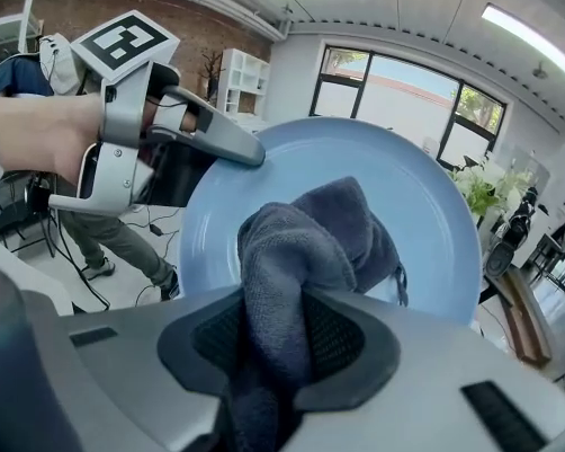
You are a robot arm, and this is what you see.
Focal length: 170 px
Question: i need the depth for the cloth seen at (304, 255)
a) 0.06 m b) 0.04 m c) 0.03 m d) 0.10 m
Answer: d

Question: delta depth point (297, 85) vs point (276, 316)?
a) 2.61 m b) 1.57 m
Answer: a

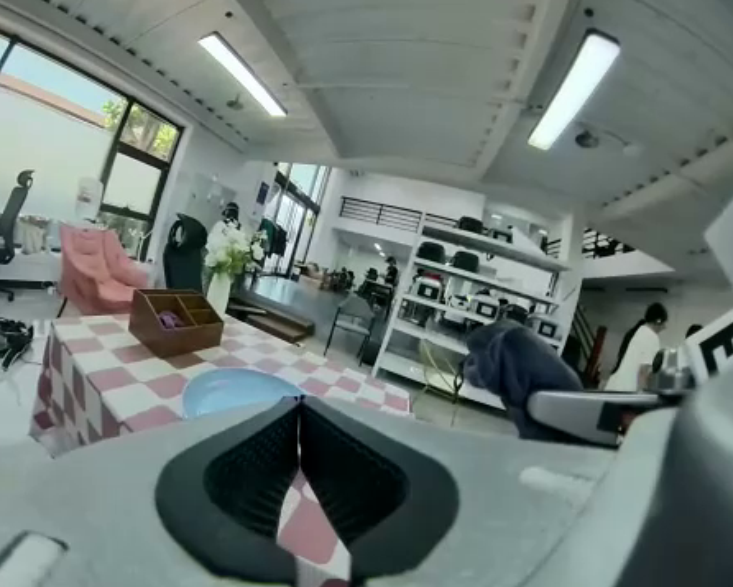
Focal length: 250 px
Question: i need the depth for point (452, 214)
a) 4.70 m b) 2.55 m
Answer: a

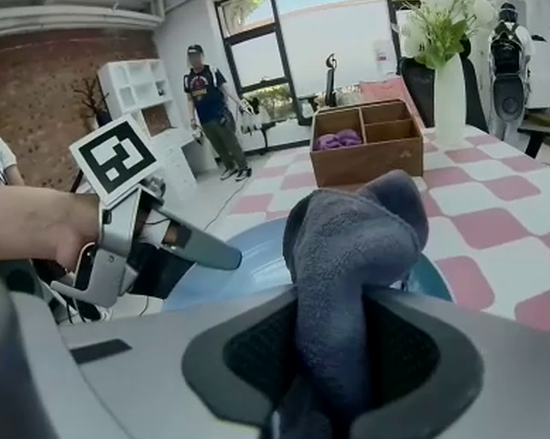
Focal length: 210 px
Question: i need the depth for the cloth seen at (348, 249)
a) 0.09 m b) 0.20 m c) 0.06 m d) 0.13 m
Answer: a

